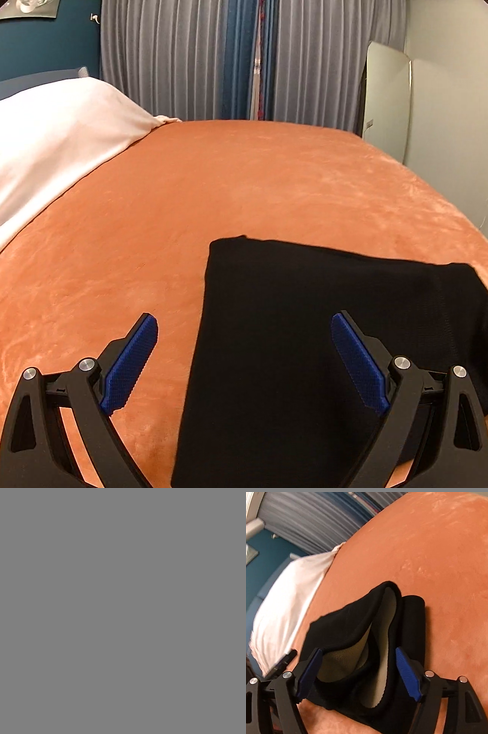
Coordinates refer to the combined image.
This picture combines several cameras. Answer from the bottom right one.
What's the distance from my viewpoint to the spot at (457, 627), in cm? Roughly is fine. 12 cm
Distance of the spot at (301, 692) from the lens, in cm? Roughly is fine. 6 cm
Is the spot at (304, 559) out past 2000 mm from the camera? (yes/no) no
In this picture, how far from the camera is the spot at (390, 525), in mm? 511 mm
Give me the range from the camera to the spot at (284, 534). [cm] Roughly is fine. 184 cm
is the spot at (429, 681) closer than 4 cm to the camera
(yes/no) no
